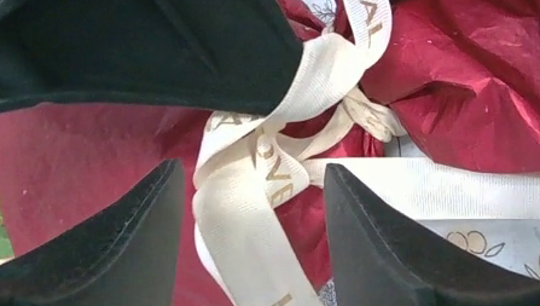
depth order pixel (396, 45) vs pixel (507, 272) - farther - pixel (396, 45)
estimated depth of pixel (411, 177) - 19 cm
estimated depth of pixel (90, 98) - 13 cm
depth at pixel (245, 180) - 16 cm
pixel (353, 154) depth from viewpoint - 20 cm
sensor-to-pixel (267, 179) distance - 17 cm
